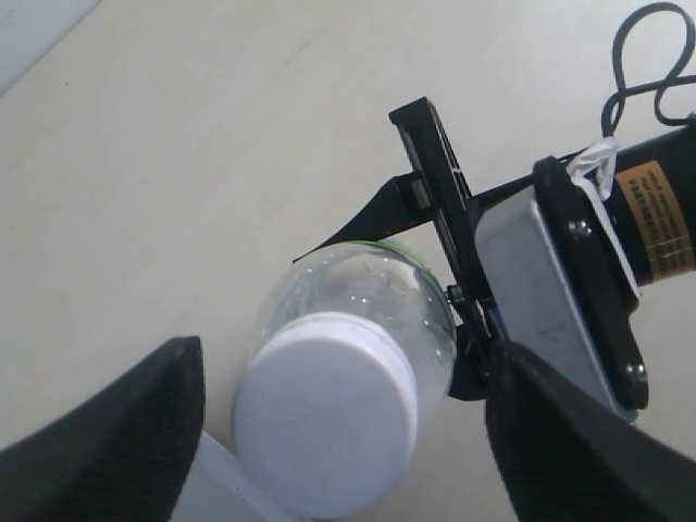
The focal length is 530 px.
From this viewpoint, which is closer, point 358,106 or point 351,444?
point 351,444

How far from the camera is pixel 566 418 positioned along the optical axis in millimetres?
85

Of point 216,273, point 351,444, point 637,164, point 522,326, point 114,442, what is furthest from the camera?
point 216,273

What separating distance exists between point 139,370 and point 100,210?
0.932 ft

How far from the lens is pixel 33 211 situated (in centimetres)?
35.2

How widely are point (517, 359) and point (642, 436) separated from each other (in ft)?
0.090

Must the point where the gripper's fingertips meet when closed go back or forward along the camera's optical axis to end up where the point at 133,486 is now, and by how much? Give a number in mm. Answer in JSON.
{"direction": "back", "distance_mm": 35}

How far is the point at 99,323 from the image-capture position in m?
0.332

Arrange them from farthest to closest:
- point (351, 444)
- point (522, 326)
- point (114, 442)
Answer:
1. point (522, 326)
2. point (351, 444)
3. point (114, 442)

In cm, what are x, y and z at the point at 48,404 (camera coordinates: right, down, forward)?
(-17.5, 9.9, 31.9)

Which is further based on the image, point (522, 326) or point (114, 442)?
point (522, 326)

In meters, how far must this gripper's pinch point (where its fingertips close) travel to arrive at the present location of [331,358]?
0.014

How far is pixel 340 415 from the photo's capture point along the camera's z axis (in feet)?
0.353

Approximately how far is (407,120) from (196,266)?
0.173 metres

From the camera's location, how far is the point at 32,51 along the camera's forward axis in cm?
37.5

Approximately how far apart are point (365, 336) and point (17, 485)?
2.55 inches

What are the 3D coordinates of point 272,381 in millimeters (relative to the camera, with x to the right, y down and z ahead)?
(-15, 29, 109)

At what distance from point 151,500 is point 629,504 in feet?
0.242

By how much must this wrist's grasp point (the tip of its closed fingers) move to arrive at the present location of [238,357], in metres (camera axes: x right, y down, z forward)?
(-0.067, 0.042, 0.206)

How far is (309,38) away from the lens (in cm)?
38.6

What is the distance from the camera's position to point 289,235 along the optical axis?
1.137 ft

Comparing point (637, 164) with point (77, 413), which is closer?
point (77, 413)

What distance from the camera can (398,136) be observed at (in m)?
0.364

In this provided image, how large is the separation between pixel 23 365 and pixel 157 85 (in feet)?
0.657

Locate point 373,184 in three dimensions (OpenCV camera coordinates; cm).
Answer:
(1.9, -3.5, 35.5)

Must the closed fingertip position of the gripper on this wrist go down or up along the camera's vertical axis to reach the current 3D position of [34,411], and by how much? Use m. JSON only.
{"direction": "down", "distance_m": 0.071}

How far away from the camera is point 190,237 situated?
346 millimetres
